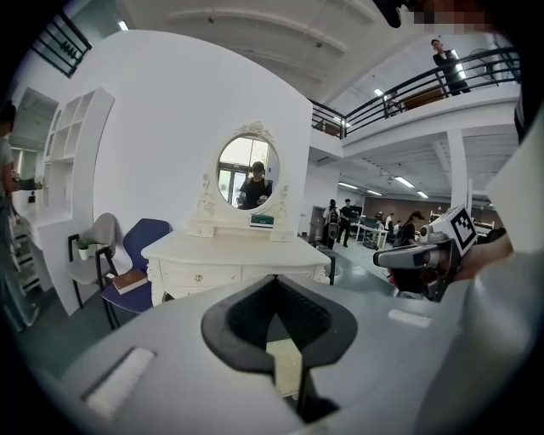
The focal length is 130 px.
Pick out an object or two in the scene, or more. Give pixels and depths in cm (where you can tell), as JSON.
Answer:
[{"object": "railed mezzanine", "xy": [425, 86]}, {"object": "freestanding white wall", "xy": [169, 127], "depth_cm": 67.8}]

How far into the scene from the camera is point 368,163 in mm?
3234

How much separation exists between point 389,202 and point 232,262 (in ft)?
24.620

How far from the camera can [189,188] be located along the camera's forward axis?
0.786 metres

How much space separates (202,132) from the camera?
0.745 metres

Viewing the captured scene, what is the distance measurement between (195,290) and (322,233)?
13.596 feet

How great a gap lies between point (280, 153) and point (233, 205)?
0.520 metres

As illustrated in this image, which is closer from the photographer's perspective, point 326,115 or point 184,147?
point 184,147

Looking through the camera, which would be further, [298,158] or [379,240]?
[379,240]

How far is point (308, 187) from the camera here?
13.308ft

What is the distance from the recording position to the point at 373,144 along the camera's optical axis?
1.925 meters

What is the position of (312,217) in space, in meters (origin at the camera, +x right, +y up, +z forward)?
(1.291, -0.022, 4.244)

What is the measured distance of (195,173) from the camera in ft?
2.557

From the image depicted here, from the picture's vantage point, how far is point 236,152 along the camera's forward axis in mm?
838

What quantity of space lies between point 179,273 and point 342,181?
18.933ft

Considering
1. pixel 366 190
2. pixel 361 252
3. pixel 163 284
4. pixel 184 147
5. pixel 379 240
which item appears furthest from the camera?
pixel 366 190

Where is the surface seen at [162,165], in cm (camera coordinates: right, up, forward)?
(-80.2, 37.0, 71.6)

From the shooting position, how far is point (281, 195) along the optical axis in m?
0.963
